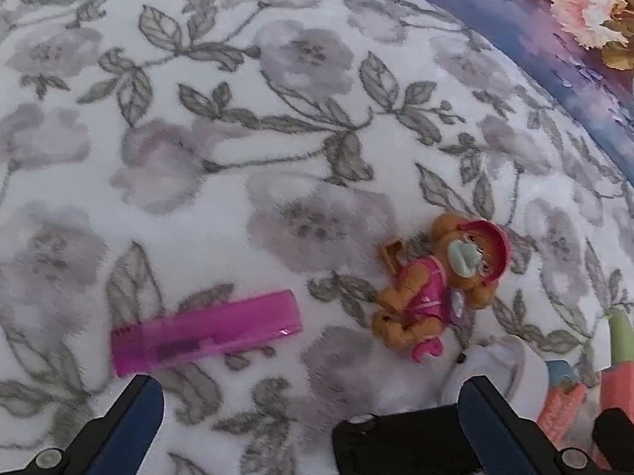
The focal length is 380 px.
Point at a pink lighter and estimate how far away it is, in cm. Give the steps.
Pixel: (242, 325)
Opposite edges: (199, 310), (210, 355)
Apparent size = √((210 - 199)² + (355 - 310)²) = 46 px
True size ≈ 1.9 cm
Depth = focal length × true size / apparent size = 380 × 1.9 / 46 = 15.7 cm
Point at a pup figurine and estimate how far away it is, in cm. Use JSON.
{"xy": [431, 294], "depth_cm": 16.2}
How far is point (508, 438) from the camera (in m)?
0.08
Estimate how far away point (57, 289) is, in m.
0.14
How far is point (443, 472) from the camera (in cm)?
12.6
